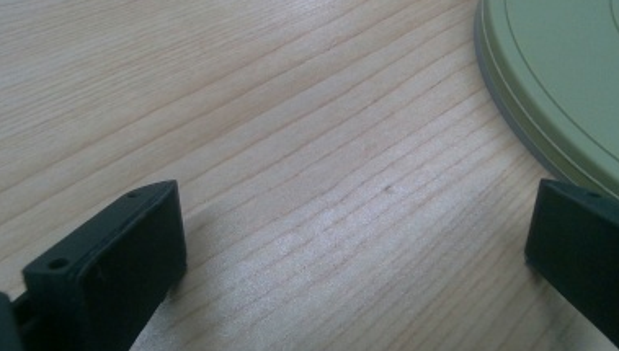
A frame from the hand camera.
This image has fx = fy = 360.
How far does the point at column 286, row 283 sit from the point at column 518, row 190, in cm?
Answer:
7.3 centimetres
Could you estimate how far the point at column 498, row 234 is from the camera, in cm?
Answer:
9.8 centimetres
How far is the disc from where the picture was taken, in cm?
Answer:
10.5 centimetres
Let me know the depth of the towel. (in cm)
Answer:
I can't spot any towel.
